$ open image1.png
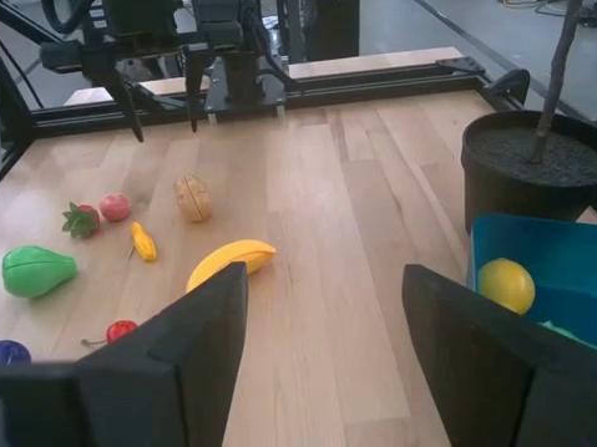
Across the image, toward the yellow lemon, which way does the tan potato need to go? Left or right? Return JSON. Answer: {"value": "right"}
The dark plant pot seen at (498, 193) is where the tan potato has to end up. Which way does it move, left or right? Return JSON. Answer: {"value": "right"}
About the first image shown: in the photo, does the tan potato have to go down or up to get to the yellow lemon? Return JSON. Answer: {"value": "down"}
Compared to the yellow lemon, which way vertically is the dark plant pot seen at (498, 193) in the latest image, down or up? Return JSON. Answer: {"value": "up"}
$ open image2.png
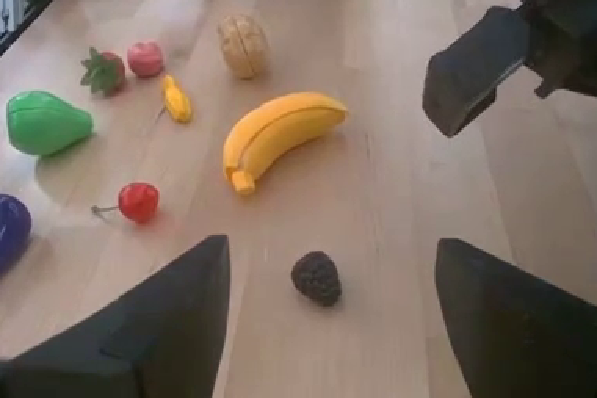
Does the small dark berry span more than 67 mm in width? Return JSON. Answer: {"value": false}
